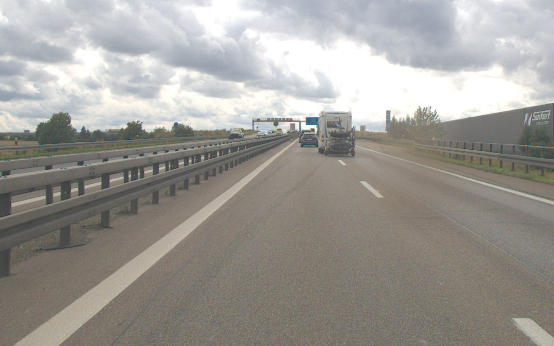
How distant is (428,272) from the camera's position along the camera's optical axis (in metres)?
8.03

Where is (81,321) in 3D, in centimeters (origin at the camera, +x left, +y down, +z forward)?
(158, 114, 623)

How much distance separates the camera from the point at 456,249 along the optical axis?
32.4 ft

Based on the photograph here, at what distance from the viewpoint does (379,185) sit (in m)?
21.7

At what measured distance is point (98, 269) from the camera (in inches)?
336

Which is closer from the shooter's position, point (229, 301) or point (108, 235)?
point (229, 301)

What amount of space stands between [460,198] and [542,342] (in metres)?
12.2

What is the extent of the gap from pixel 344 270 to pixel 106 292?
8.56 ft

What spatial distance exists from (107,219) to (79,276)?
4027 millimetres

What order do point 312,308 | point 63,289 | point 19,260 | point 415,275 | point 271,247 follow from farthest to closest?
point 271,247
point 19,260
point 415,275
point 63,289
point 312,308

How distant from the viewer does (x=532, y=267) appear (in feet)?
28.0

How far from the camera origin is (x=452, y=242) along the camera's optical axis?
34.4 ft

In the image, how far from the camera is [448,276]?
7.98 metres

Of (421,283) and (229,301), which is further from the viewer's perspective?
(421,283)

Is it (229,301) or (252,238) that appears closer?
(229,301)

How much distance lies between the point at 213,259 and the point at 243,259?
14.3 inches

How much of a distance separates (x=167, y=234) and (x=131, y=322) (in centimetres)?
508

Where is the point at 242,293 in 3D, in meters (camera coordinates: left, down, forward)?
(0.33, 1.09, 7.23)

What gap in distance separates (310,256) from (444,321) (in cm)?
332

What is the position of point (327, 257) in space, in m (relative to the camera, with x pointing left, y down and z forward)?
(-0.62, 0.98, 9.14)

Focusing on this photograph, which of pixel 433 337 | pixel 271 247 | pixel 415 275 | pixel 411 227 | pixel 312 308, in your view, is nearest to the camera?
pixel 433 337

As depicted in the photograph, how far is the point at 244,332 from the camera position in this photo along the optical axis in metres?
5.86

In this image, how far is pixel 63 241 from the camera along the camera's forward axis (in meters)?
10.6
